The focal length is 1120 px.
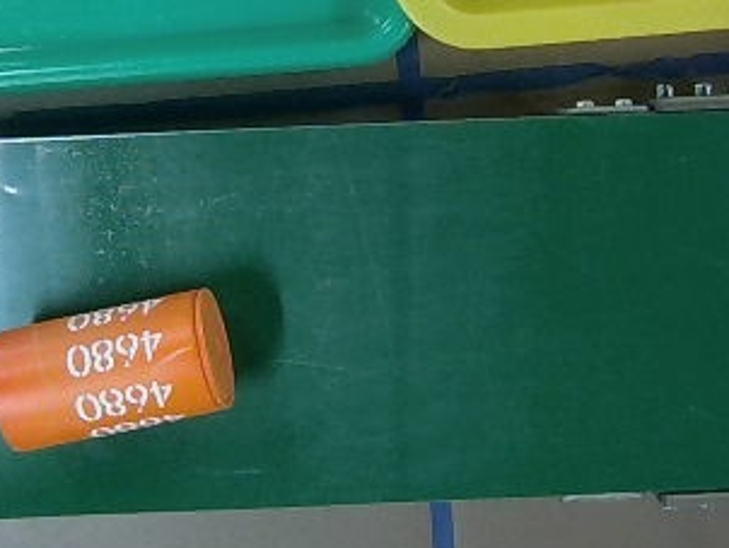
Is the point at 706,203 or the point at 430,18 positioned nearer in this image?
the point at 706,203

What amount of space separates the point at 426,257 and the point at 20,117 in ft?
0.648

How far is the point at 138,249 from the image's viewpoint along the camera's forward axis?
1.428ft

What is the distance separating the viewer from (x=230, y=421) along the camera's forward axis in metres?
0.444

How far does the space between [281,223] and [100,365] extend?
8.5 centimetres

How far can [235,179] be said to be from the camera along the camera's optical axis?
43.0 cm

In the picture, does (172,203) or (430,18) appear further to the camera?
(430,18)

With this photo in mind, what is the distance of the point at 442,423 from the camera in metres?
0.441

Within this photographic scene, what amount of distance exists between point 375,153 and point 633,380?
0.134m

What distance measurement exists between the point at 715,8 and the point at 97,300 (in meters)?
0.276

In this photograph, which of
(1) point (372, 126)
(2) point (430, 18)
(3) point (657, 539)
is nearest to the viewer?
(1) point (372, 126)

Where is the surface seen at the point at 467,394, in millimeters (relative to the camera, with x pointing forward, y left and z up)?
(439, -40, -47)

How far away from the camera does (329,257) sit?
43.4 centimetres

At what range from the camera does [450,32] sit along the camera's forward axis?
46.1cm

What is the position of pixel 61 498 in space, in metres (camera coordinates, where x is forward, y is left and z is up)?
(0.449, 0.119, -0.089)

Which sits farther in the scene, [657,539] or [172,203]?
[657,539]

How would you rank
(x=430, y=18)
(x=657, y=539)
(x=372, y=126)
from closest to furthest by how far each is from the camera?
(x=372, y=126)
(x=430, y=18)
(x=657, y=539)

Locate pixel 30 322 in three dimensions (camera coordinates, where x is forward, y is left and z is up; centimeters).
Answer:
(44.0, 13.0, -1.9)

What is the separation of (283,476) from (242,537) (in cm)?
9.4

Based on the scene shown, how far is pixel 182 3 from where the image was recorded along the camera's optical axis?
489mm

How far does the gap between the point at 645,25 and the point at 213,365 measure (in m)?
0.223

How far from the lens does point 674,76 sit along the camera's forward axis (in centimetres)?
49.1

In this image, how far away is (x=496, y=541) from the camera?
0.524m
